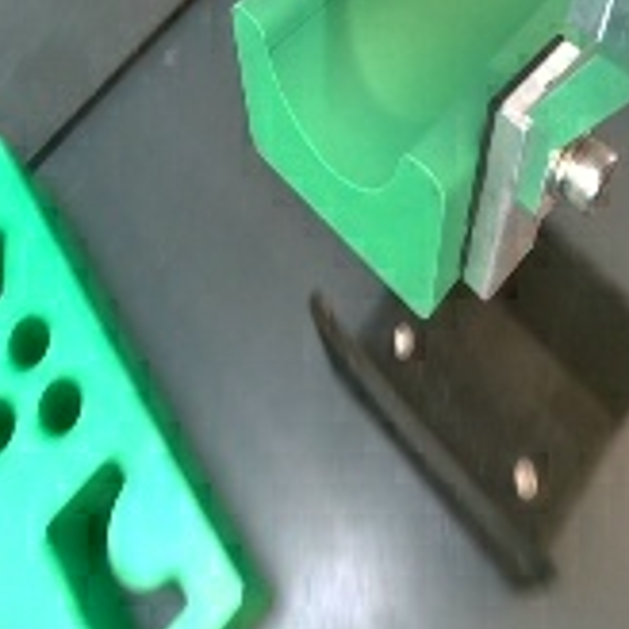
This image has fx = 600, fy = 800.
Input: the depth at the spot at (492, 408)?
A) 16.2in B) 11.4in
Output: B) 11.4in
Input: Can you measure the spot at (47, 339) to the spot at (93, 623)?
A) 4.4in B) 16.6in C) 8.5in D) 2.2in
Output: A) 4.4in
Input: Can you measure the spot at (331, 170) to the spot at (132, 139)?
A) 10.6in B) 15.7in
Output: A) 10.6in
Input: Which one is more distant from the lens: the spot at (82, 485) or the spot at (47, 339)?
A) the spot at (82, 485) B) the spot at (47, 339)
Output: B) the spot at (47, 339)
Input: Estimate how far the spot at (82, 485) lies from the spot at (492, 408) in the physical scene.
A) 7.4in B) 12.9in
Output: A) 7.4in
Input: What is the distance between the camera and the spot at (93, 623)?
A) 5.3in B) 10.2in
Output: B) 10.2in
